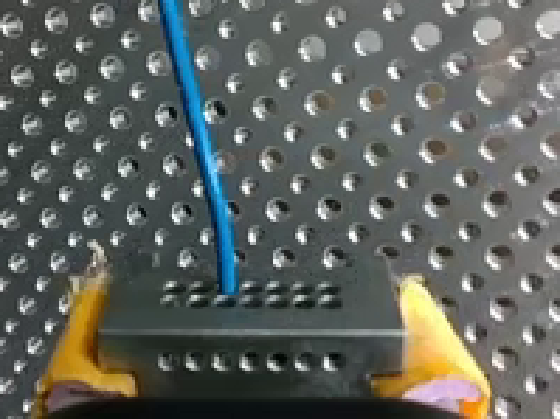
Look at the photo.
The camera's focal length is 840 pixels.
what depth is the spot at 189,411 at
8.4cm
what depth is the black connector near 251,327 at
11.3cm
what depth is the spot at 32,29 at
32.7cm
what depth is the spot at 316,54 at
30.6cm
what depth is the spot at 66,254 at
35.6cm
